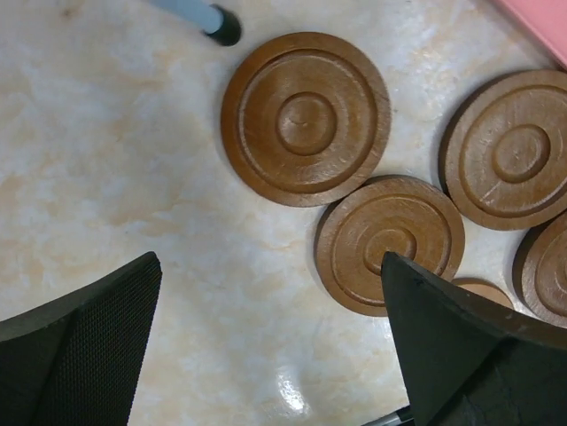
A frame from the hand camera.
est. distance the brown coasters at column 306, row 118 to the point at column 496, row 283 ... 20.3cm.
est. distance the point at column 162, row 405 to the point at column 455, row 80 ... 33.9cm.
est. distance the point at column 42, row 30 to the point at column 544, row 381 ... 28.2cm.
